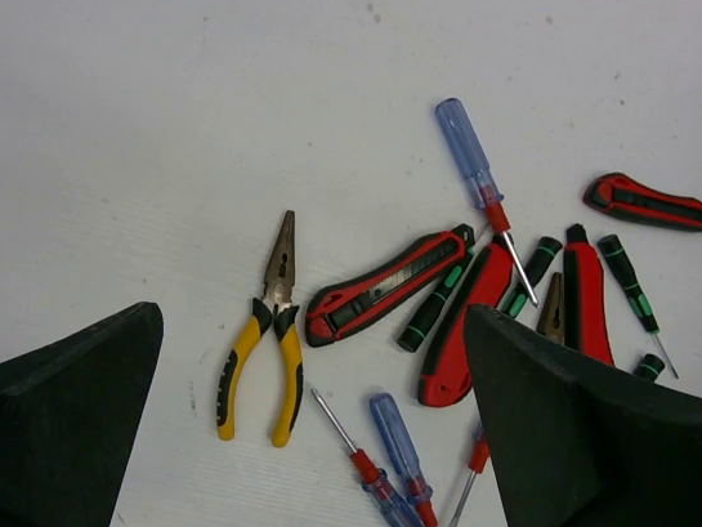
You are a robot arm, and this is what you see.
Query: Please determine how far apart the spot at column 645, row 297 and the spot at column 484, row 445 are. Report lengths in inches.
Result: 8.5 inches
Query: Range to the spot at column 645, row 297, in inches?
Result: 18.4 inches
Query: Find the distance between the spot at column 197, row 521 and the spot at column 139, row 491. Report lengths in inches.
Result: 1.7 inches
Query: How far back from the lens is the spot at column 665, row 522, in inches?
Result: 2.6 inches
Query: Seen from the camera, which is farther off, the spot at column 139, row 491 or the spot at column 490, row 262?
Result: the spot at column 490, row 262
